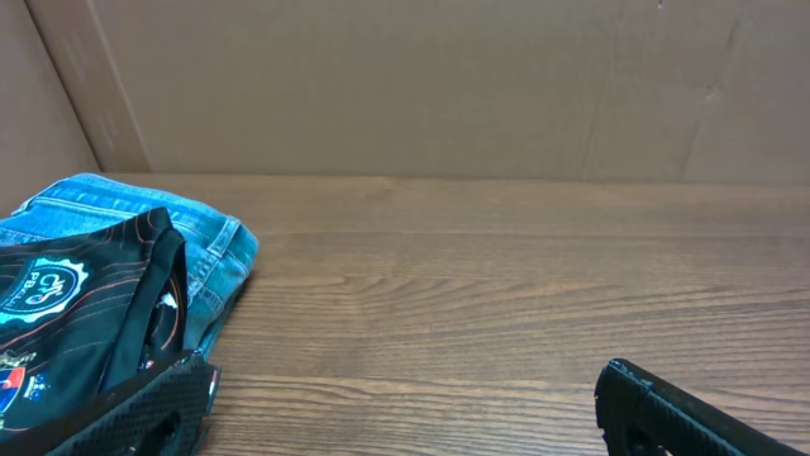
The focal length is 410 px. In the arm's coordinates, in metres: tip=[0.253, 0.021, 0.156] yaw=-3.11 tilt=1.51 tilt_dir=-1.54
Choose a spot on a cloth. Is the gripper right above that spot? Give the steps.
Cloth: pixel (89, 202)
Spot straight below the gripper: below the image
Offset right in the image ≈ -0.259 m
Offset up in the image ≈ 0.234 m
Image right, in the arm's axes = (cos(yaw), sin(yaw)) = (cos(-3.11), sin(-3.11)) = (-1.000, -0.032)
Image up, in the arm's axes = (-sin(yaw), cos(yaw)) = (0.032, -1.000)
Move = offset right × image right + offset up × image up = -0.259 × (-1.000, -0.032) + 0.234 × (0.032, -1.000) = (0.266, -0.226) m
Goal = tip + move = (0.253, 0.021) + (0.266, -0.226) = (0.519, -0.205) m
Distance to move = √(0.266² + (-0.226)²) = 0.349 m
Lined up (within 0.02 m)? 0.349 ≥ 0.02, so no
